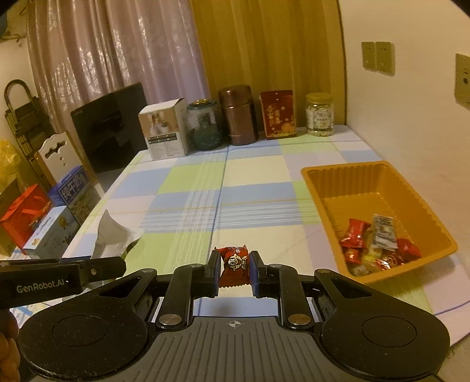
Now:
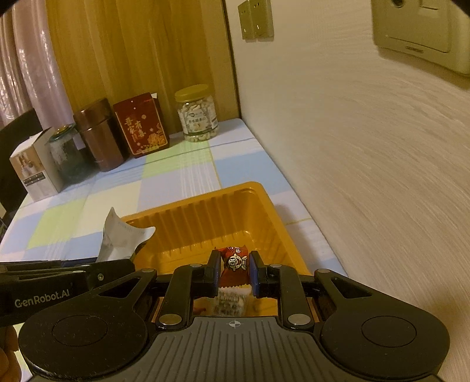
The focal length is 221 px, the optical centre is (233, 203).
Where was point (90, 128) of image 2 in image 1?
[231, 107]
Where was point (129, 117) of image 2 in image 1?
[271, 105]
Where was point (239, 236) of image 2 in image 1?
[372, 195]
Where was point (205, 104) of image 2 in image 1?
[330, 108]
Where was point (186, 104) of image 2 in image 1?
[315, 106]
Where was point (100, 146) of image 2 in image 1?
[240, 123]
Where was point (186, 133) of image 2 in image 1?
[310, 128]
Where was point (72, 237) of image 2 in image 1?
[223, 187]
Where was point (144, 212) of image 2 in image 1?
[321, 167]
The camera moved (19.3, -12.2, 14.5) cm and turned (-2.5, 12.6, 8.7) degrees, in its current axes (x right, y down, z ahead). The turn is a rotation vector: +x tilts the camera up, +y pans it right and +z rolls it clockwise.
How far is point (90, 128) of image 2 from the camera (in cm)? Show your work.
In image 1: (231, 107)
Lens distortion: too large to triangulate
Depth ≈ 46.6 cm
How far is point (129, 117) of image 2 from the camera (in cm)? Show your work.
In image 1: (271, 105)
Lens distortion: too large to triangulate
Depth ≈ 48.3 cm
